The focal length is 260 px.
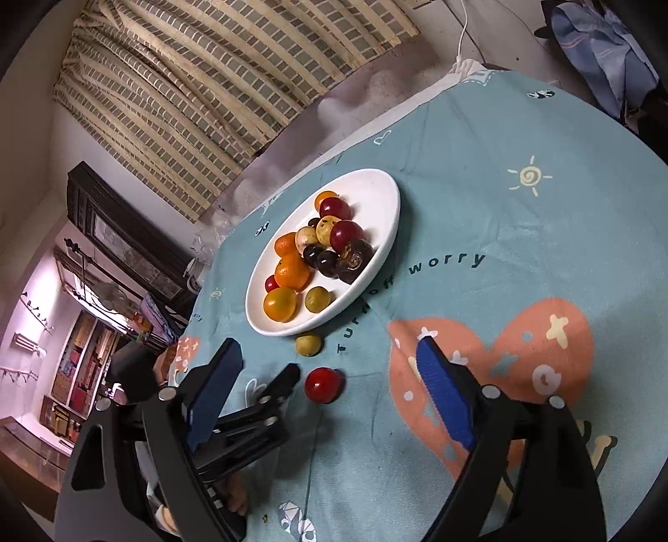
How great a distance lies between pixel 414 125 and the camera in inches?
14.20

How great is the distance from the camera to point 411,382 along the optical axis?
16.5 cm

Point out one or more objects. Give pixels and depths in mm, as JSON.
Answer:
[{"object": "yellow fruit", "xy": [309, 343], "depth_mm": 245}, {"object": "red fruit", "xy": [322, 384], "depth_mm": 196}]

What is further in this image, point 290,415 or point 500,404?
point 290,415

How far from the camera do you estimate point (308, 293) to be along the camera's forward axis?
263 millimetres

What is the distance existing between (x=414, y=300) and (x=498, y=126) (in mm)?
232

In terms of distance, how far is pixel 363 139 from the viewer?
0.49m

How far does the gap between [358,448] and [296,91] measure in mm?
1078

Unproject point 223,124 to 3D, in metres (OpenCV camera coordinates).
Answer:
(-0.416, -0.572, 0.807)

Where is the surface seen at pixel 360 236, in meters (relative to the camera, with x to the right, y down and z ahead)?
(0.032, -0.039, 0.270)

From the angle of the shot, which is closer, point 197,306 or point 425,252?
point 425,252

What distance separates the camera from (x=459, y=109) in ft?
0.94

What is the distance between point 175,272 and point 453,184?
1.69 meters

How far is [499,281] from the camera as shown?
0.15 m

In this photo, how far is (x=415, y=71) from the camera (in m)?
0.71

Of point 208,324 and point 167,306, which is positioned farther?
point 167,306

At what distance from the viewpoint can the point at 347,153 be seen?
1.618 feet

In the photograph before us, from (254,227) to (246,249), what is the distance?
90 millimetres
